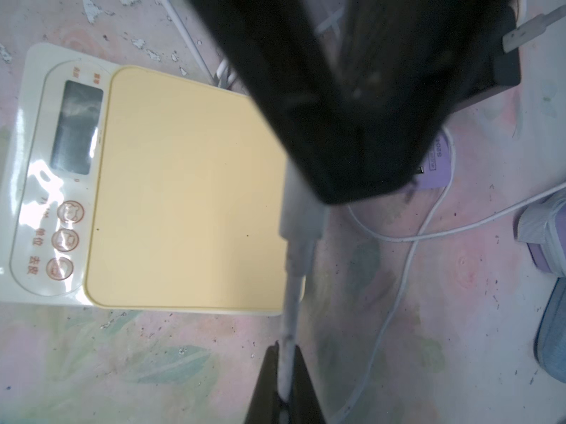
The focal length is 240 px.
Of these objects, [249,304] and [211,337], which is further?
[211,337]

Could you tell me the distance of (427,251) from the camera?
246 mm

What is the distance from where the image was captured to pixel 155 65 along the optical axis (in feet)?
0.555

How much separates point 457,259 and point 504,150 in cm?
14.1

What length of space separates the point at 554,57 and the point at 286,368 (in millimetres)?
501

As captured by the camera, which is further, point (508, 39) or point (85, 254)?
point (508, 39)

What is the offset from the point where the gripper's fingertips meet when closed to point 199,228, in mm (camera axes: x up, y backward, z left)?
(44, -51, 49)

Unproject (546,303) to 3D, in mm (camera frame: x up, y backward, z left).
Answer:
(-109, -308, -336)

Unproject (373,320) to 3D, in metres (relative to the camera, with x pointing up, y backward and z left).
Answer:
(-0.094, -0.221, -0.083)

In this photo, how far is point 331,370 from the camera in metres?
0.205

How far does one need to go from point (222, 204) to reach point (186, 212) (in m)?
0.022

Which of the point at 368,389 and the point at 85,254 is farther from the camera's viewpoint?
the point at 368,389

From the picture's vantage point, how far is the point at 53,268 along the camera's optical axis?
13.2 cm

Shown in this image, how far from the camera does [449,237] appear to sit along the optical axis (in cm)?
25.7

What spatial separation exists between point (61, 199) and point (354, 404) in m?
0.265

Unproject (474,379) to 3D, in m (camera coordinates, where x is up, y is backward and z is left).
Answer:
(-0.173, -0.263, -0.212)

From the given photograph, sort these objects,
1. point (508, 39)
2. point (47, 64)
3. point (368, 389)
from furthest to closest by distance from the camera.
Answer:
1. point (368, 389)
2. point (508, 39)
3. point (47, 64)

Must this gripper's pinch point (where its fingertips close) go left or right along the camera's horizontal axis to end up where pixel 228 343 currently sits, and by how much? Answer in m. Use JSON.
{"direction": "left", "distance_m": 0.040}

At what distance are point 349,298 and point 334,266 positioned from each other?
3.1cm

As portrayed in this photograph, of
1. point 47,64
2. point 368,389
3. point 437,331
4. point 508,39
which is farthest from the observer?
point 437,331

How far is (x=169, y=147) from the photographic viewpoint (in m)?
0.142

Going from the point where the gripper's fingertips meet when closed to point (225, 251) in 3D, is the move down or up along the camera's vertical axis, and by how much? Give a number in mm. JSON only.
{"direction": "up", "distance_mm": 30}

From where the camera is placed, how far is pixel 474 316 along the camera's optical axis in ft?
0.873

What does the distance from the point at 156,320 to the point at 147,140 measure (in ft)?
0.372

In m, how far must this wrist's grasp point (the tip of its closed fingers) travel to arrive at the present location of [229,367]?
0.108

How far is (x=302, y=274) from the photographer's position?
0.072 m

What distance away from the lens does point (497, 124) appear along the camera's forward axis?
28.9cm
